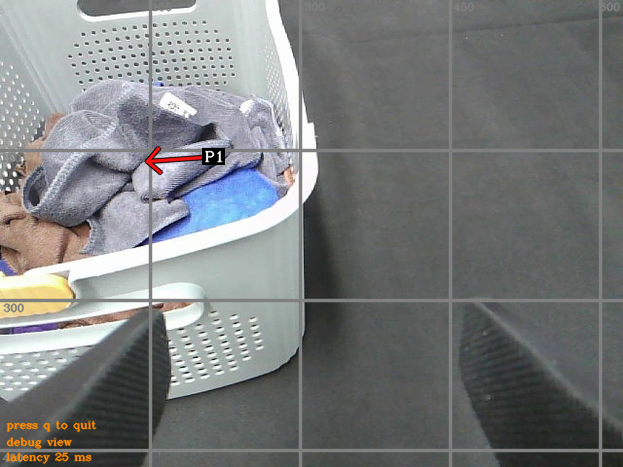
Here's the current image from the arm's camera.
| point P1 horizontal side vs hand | left |
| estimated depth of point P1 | 40 centimetres |
